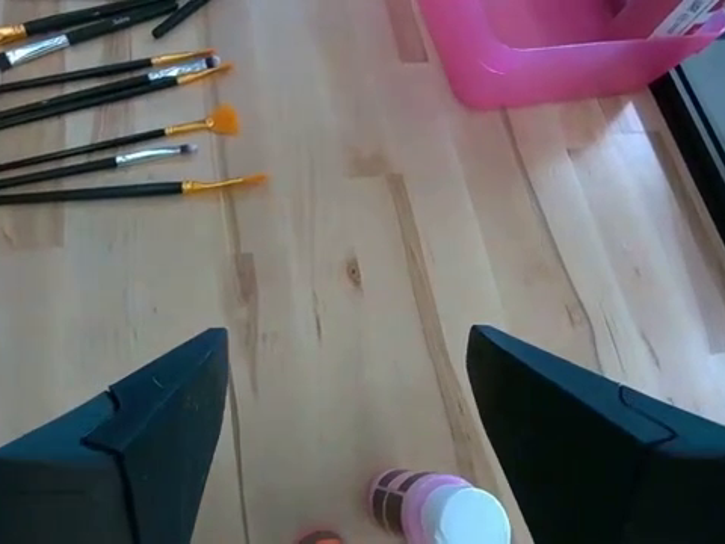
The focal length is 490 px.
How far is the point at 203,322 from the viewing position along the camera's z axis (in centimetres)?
27.8

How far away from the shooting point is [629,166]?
38.7cm

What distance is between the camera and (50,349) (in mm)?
253

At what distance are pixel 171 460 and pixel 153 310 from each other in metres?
0.22

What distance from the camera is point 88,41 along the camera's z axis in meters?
0.33

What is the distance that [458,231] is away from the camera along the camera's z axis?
33.6cm

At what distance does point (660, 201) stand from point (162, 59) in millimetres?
375

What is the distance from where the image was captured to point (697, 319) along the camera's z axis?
352mm

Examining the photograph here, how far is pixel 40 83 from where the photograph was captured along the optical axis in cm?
30.4

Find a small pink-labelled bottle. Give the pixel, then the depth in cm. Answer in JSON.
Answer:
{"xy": [437, 506], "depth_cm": 18.5}

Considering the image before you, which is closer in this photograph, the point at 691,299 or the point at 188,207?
the point at 188,207

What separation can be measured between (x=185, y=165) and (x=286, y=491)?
207 mm

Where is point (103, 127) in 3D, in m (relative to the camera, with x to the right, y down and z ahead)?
(-0.170, -0.095, 0.305)

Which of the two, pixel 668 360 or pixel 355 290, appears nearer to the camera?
pixel 355 290

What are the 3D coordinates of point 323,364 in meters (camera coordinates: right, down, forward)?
(-0.023, 0.054, 0.285)

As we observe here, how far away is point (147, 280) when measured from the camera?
27.9cm

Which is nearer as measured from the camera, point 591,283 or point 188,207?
point 188,207

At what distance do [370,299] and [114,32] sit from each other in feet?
0.86
